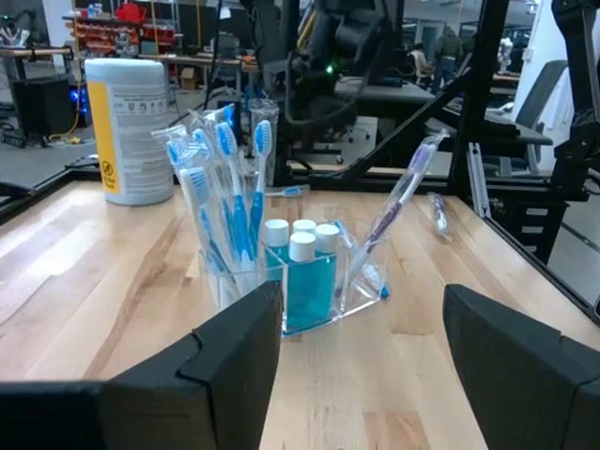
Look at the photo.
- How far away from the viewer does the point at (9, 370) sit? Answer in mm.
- 347 millimeters
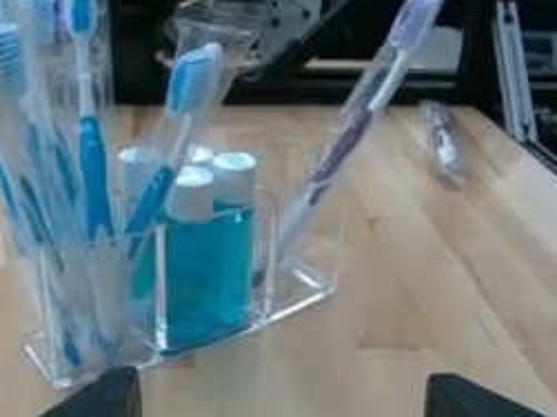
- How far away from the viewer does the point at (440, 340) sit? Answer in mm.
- 412 millimeters
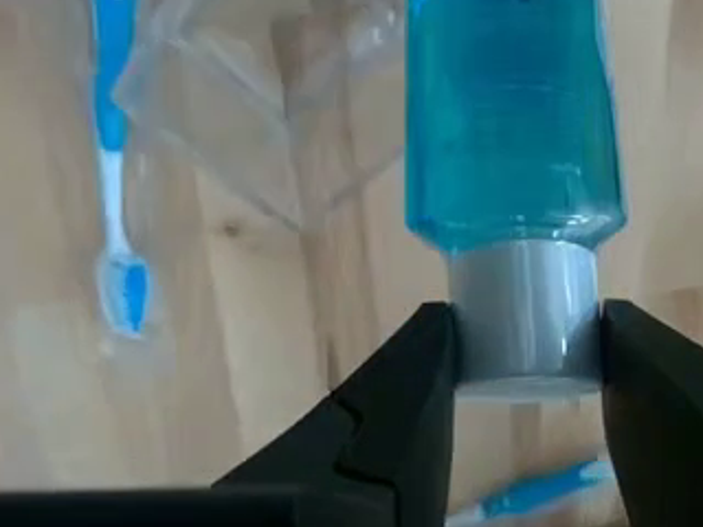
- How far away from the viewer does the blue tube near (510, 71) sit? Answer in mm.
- 106 millimeters
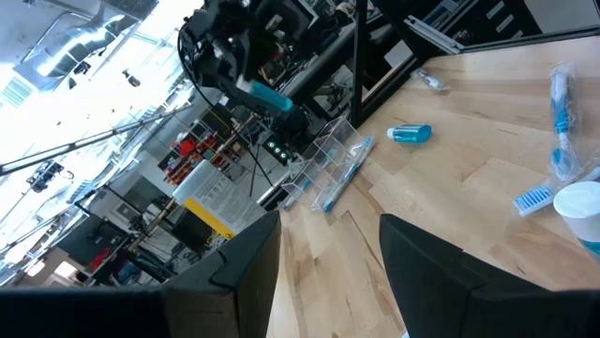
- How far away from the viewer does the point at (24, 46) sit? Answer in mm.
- 2732 millimeters
